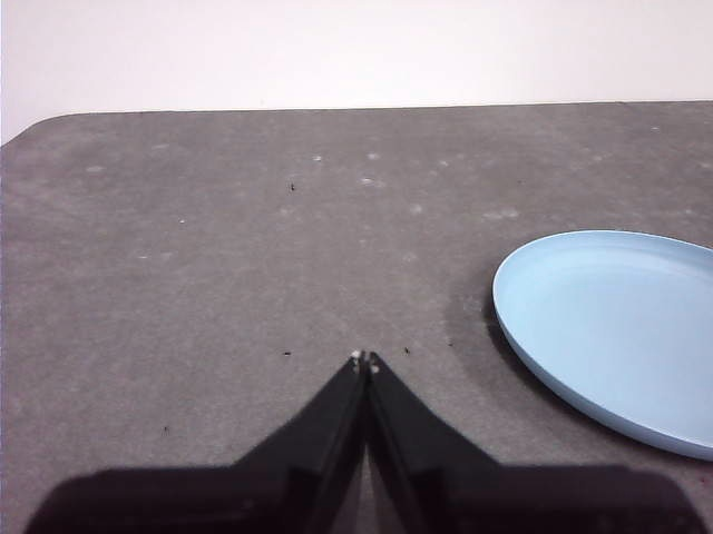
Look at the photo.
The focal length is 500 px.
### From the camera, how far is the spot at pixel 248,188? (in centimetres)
50.4 cm or so.

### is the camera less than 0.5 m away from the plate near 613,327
yes

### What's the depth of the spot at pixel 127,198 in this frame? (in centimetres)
Around 48.2 cm.

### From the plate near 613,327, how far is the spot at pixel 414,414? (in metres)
Approximately 0.266 m.

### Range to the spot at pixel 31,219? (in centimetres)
About 44.3 cm.

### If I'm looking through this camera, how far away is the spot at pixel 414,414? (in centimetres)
It's 9.6 cm away.

